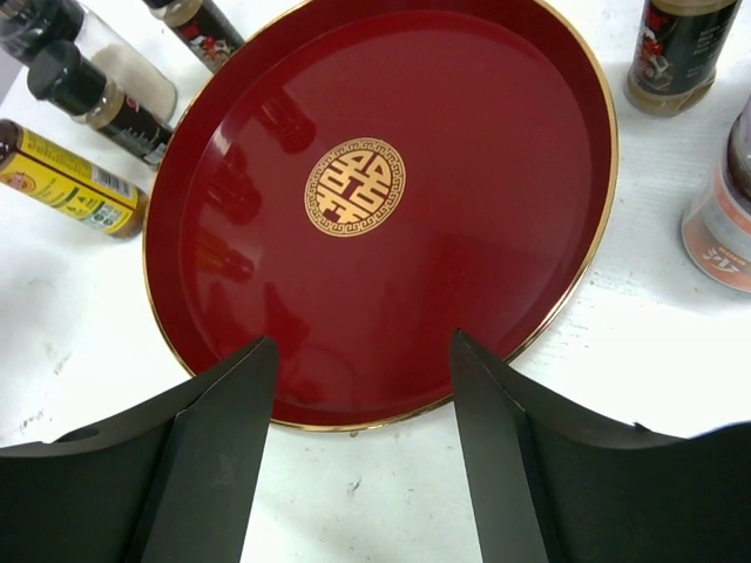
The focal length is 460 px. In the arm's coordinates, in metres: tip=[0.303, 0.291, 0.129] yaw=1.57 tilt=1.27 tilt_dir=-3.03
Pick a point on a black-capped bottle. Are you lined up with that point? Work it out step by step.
Black-capped bottle: at (63, 79)
Spot straight below the gripper: (438, 388)
Gap right in the picture ≈ -0.196 m
Gap up in the picture ≈ 0.186 m
Picture right, in the arm's axes = (cos(yaw), sin(yaw)) = (cos(1.57), sin(1.57)) = (0.001, 1.000)
Picture up, in the arm's axes = (-sin(yaw), cos(yaw)) = (-1.000, 0.001)
Move = gap right · picture right + gap up · picture up = -0.196 · (0.001, 1.000) + 0.186 · (-1.000, 0.001) = (-0.186, -0.196) m
Target = tip + move = (0.303, 0.291) + (-0.186, -0.196) = (0.117, 0.095) m
Distance to move = √((-0.186)² + (-0.196)²) = 0.270 m
Lined up (within 0.02 m)? 0.270 ≥ 0.02, so no
